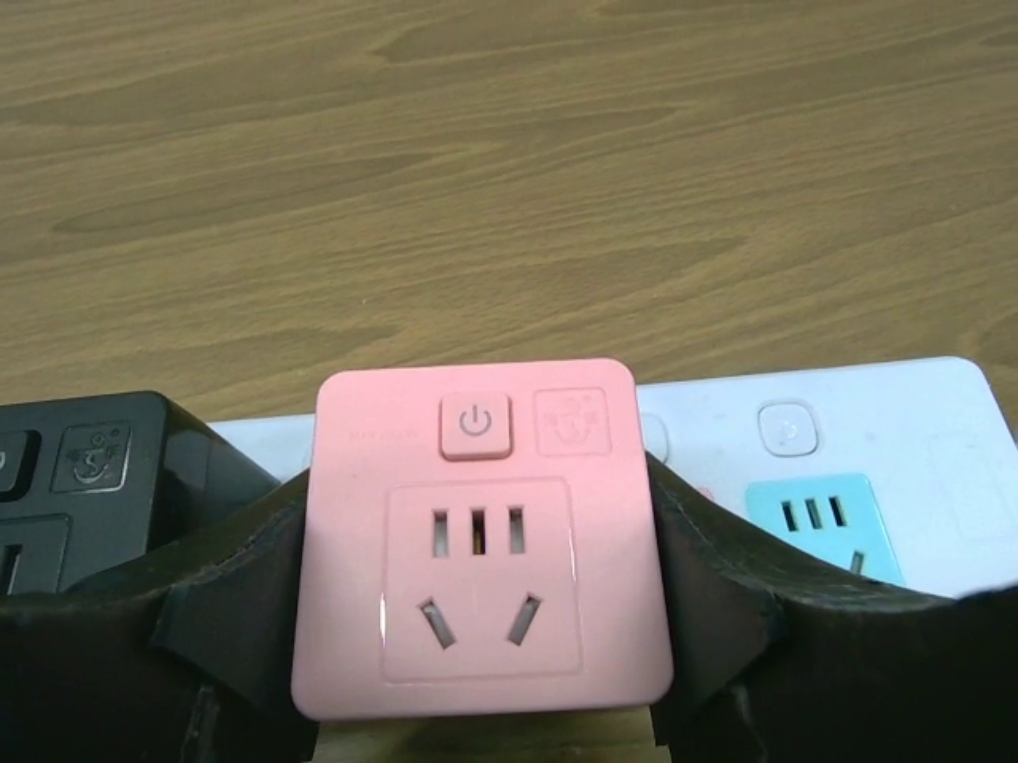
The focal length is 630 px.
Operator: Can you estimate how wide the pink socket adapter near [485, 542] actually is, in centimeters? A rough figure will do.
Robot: around 6 centimeters
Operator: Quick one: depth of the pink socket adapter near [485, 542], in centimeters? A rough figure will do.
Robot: around 11 centimeters
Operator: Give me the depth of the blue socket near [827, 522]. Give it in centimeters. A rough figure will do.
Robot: around 15 centimeters
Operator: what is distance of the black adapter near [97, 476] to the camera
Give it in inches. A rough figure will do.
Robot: around 4 inches
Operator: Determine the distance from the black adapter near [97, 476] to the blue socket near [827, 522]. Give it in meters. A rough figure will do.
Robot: around 0.15 meters
